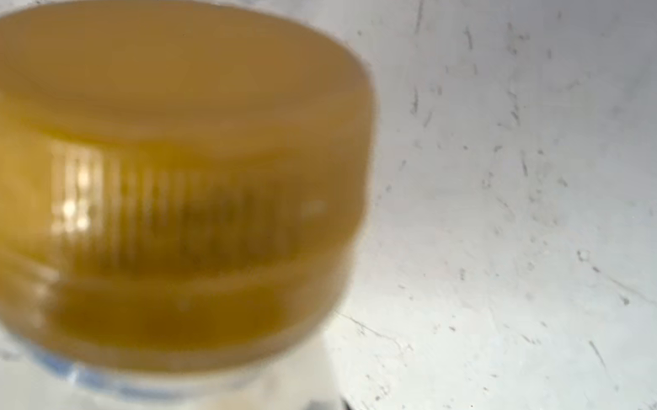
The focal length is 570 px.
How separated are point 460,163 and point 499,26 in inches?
1.76

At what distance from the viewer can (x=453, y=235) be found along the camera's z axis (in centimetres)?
22.8

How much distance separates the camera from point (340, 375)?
0.830ft

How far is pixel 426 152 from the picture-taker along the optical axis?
22.6 centimetres

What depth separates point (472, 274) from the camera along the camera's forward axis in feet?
0.746

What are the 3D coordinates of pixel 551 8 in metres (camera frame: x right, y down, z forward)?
(0.066, -0.059, 0.205)

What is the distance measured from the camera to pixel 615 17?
200 millimetres

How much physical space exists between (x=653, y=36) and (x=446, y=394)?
12.5 centimetres

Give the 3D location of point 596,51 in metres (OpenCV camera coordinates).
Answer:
(0.076, -0.045, 0.203)

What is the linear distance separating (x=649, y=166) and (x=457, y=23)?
0.213 feet

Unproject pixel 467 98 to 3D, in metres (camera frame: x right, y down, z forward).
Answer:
(0.044, -0.035, 0.218)

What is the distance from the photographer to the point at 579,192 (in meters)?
0.211

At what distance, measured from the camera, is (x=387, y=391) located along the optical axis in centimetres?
24.6

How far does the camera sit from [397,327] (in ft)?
0.791

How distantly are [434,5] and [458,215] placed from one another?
0.069 meters

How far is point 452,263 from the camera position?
0.230 m
